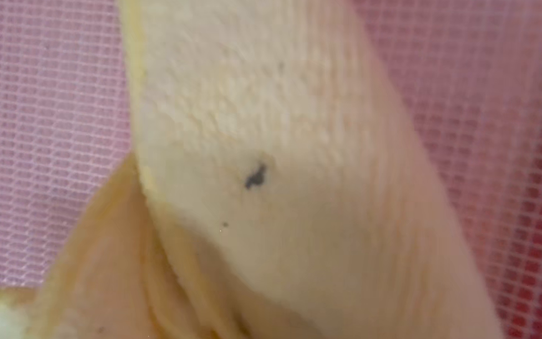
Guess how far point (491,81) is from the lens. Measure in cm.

Roughly 8.7 centimeters.

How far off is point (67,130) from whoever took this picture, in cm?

I'd say 11.1 centimeters.

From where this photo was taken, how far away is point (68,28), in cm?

That's 11.0 centimeters.

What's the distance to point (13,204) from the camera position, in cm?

11.7 centimeters from the camera.

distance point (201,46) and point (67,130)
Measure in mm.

~68 millimeters

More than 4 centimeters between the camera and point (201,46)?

Yes.

